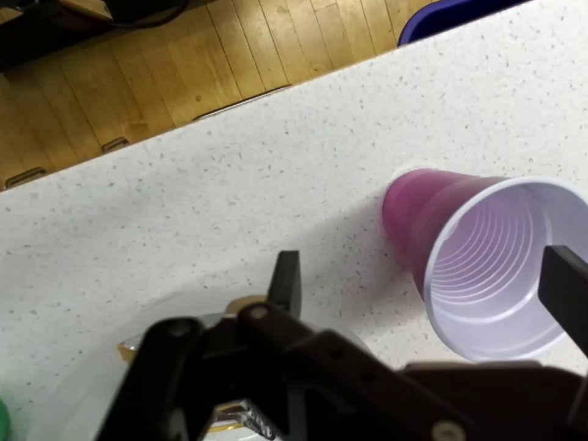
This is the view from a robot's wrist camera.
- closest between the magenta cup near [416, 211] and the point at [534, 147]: the magenta cup near [416, 211]
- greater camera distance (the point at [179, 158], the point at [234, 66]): the point at [234, 66]
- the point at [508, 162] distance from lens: 31 cm
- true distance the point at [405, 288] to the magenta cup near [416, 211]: 11 cm
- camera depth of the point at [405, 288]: 33 cm
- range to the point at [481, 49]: 29 cm
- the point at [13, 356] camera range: 30 cm
